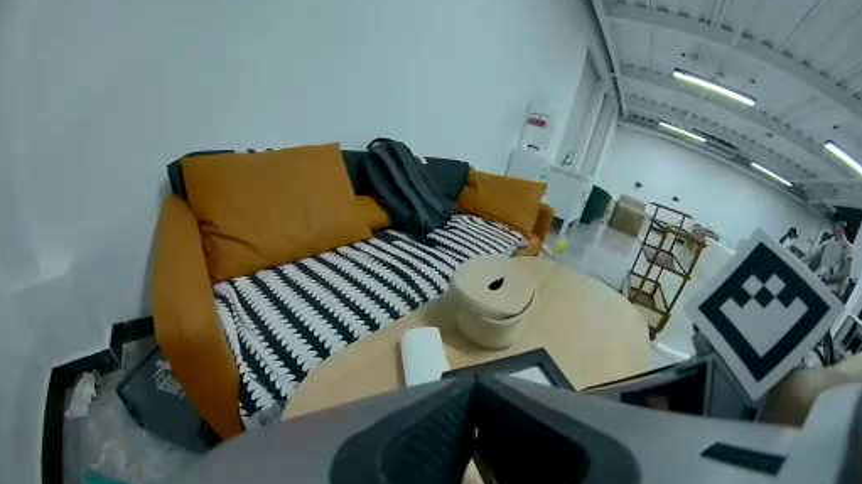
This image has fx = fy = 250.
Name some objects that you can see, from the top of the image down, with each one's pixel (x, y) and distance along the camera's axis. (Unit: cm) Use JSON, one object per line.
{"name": "orange cushion", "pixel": [511, 201], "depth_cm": 145.3}
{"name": "black backpack", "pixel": [415, 206], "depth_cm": 100.3}
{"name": "orange cushion", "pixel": [370, 209], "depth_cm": 94.3}
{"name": "orange cushion", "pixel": [253, 213], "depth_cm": 56.0}
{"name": "beige round container", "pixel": [495, 297], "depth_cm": 46.6}
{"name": "black white patterned blanket", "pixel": [279, 324], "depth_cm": 45.1}

